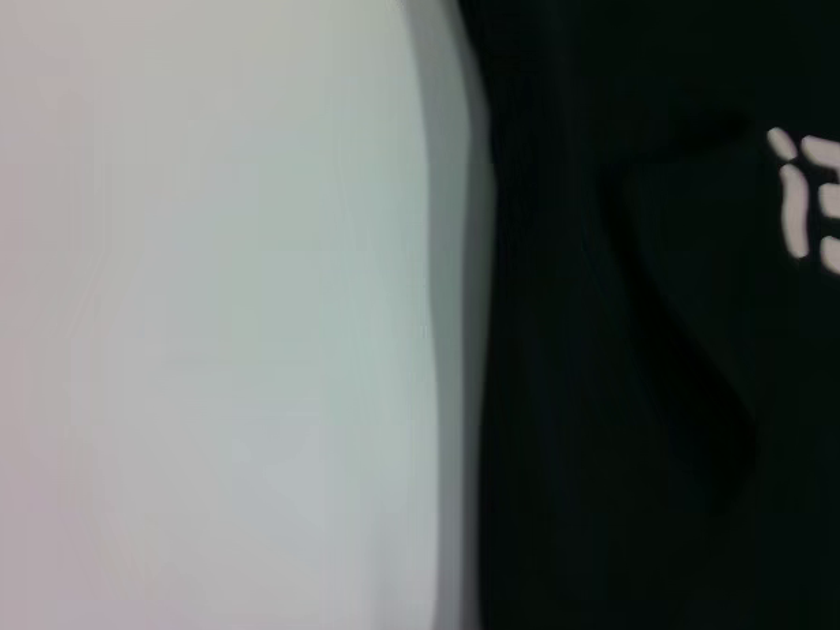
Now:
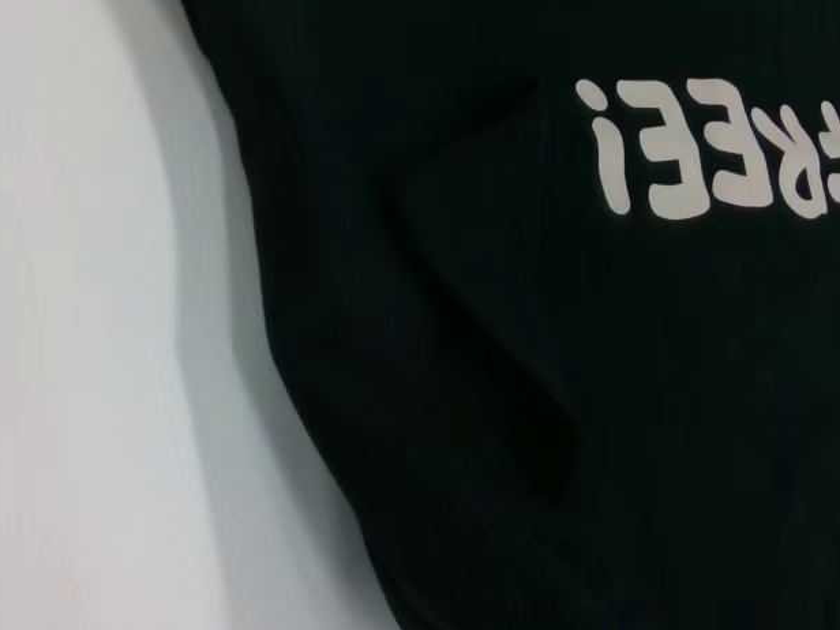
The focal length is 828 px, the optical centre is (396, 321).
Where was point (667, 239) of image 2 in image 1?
[834, 290]
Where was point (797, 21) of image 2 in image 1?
out of view
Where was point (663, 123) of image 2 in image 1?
[838, 182]
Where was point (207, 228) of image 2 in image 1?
[455, 201]
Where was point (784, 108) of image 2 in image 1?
out of view
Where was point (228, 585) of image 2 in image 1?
[439, 515]
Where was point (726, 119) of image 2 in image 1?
out of view
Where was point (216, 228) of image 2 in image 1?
[461, 203]
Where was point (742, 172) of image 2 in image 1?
out of view
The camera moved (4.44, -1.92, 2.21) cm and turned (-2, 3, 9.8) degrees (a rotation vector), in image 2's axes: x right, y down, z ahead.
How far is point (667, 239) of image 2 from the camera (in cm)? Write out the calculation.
Same point in image 1: (834, 290)
Lens distortion: small
With the camera's turn undone = (834, 290) rotated by (2, -3, -9.8) degrees = (768, 193)
Disparity in x = 768 − 667 = 101 px
Pixels from centre = 768 − 396 = 372 px
Depth = (focal length × move right − pixels from centre × move ahead) / disparity = (828 × 4.44 − 372 × 2.21) / 101 = (3676.32 − 822.12) / 101 = 2854.2 / 101 = 28.3 cm
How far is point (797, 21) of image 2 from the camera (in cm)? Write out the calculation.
Same point in image 1: out of view, so can't triangulate
Depth ≈ 38.2 cm
